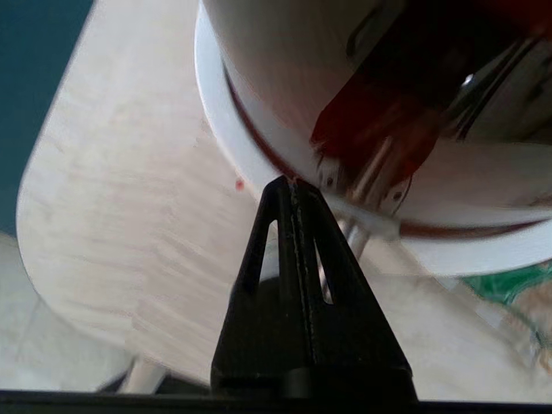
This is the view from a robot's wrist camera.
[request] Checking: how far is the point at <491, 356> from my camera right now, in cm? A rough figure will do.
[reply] 33 centimetres
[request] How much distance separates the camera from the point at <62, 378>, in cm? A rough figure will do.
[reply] 113 centimetres
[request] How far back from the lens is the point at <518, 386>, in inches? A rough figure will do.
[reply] 13 inches
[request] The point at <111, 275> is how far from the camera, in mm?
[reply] 370 millimetres
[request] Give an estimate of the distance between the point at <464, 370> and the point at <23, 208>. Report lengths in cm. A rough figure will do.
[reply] 47 centimetres
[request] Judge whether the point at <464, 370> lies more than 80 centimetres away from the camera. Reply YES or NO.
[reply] NO
